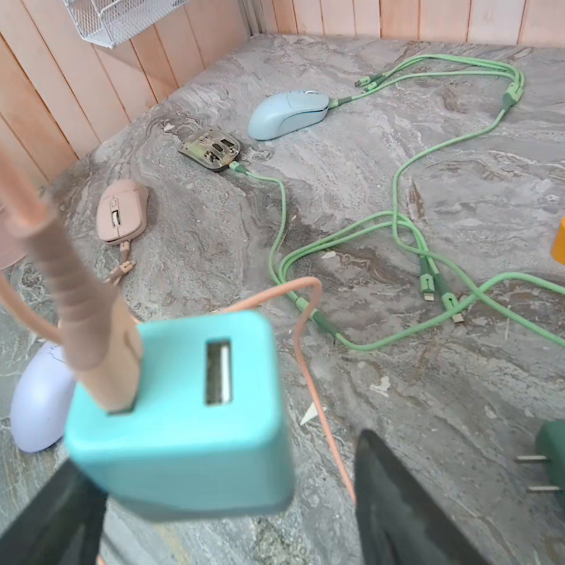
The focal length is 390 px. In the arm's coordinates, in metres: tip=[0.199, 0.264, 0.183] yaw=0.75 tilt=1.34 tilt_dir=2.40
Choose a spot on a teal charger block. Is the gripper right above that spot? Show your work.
Teal charger block: pixel (180, 420)
Going straight down, the gripper lands at: (236, 454)
Offset right in the picture: about 0.000 m
Offset up in the picture: about -0.007 m (as if seen from straight overhead; perspective puts the point's pixel above the landing spot)
Picture right, in the arm's axes = (cos(yaw), sin(yaw)) = (cos(0.75), sin(0.75)) = (0.732, 0.682)
Picture up, in the arm's axes = (-sin(yaw), cos(yaw)) = (-0.682, 0.732)
Move = offset right * picture right + offset up * picture up = 0.000 * (0.732, 0.682) + (-0.007) * (-0.682, 0.732) = (0.005, -0.005) m
New position = tip + move = (0.199, 0.264) + (0.005, -0.005) = (0.204, 0.259) m
Length of the move = sqrt(0.005^2 + (-0.005)^2) = 0.007 m
Lined up (within 0.02 m)? 0.007 < 0.02, so yes
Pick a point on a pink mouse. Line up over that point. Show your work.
Pink mouse: pixel (121, 211)
Going straight down, the gripper lands at: (236, 454)
Offset right in the picture: about -0.189 m
Offset up in the picture: about 0.332 m
Picture right, in the arm's axes = (cos(yaw), sin(yaw)) = (cos(0.75), sin(0.75)) = (0.732, 0.682)
Picture up, in the arm's axes = (-sin(yaw), cos(yaw)) = (-0.682, 0.732)
Move = offset right * picture right + offset up * picture up = -0.189 * (0.732, 0.682) + 0.332 * (-0.682, 0.732) = (-0.365, 0.114) m
New position = tip + move = (0.199, 0.264) + (-0.365, 0.114) = (-0.166, 0.378) m
Length of the move = sqrt((-0.365)^2 + 0.114^2) = 0.382 m
Lined up before moving (within 0.02 m)? 0.382 >= 0.02, so no
